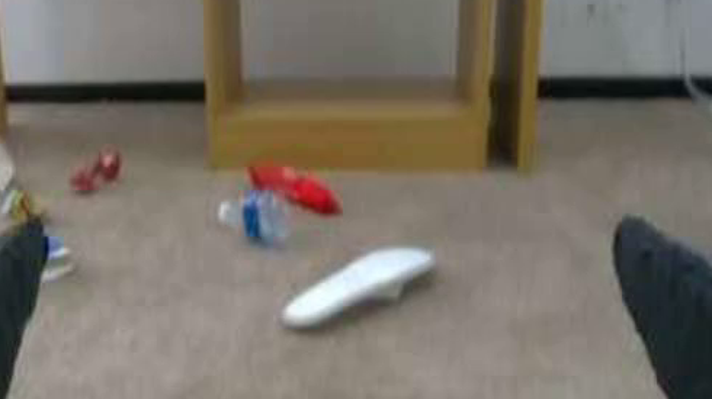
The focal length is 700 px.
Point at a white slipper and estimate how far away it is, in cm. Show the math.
Pixel: (377, 274)
Edge pixels: (283, 309), (433, 258)
Size in pixels = sqrt((433 - 283)^2 + (309 - 258)^2) = 158 px
Actual size ≈ 22.0 cm
Depth = focal length * actual size / size in pixels = 700 * 22.0 / 158 = 97.5 cm
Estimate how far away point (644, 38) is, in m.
1.882
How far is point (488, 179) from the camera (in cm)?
136.4
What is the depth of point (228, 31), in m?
1.612
